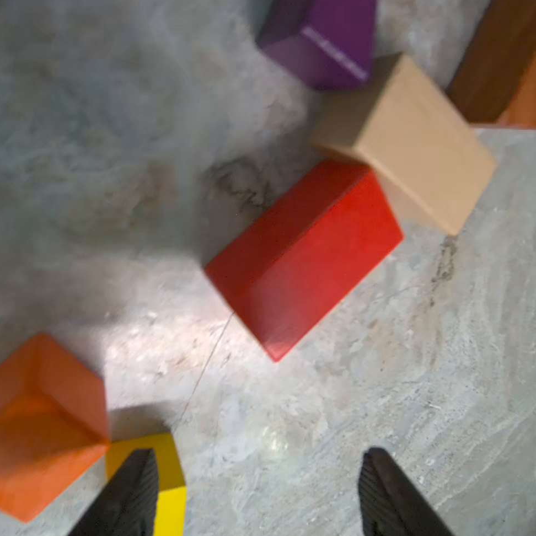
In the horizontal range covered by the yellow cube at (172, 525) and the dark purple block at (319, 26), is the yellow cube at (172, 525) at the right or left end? left
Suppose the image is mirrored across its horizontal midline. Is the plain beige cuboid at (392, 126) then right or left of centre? right
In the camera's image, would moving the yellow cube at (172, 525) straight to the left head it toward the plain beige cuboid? no
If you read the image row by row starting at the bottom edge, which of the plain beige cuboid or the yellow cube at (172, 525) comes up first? the yellow cube
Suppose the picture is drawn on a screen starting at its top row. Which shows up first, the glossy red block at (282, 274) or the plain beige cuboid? the plain beige cuboid
